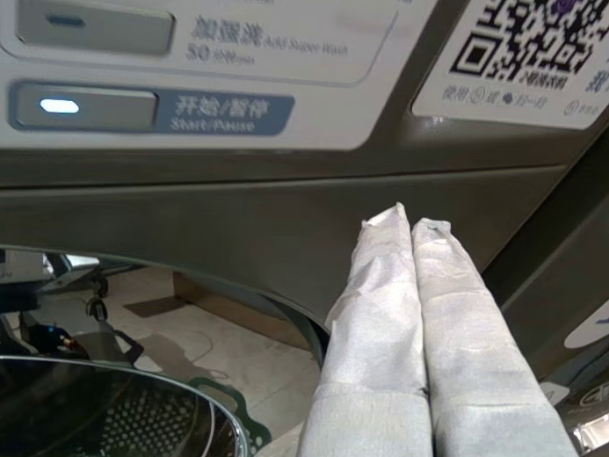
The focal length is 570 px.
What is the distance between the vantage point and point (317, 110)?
158mm

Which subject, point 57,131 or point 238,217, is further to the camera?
point 238,217

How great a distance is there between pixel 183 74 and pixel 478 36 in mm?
91

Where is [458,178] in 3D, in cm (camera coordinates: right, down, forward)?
(6.0, -1.9, 22.2)

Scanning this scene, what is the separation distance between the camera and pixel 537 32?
0.583ft

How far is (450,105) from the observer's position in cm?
18.9

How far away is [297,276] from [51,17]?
13.4 centimetres

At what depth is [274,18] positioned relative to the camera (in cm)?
13.1

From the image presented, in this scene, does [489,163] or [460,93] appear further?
[489,163]

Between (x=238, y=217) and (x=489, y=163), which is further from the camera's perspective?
(x=489, y=163)

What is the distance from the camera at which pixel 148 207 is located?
16.4 cm

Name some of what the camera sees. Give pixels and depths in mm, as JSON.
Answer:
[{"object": "QR sticker", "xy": [551, 16], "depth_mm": 175}]

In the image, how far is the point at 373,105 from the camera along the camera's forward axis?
16.5 cm

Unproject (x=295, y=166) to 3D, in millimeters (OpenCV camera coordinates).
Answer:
(-3, -18, 174)

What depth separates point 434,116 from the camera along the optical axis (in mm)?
188

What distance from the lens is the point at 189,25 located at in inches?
4.90

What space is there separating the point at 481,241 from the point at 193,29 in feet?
0.64

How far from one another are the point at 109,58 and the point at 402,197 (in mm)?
122
